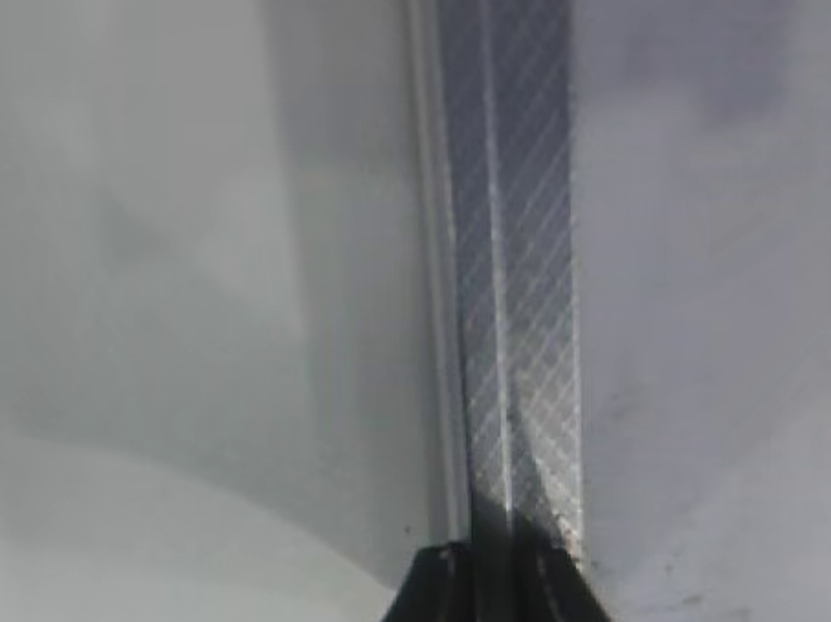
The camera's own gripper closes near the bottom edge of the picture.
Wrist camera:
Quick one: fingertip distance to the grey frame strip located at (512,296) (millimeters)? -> 45mm.
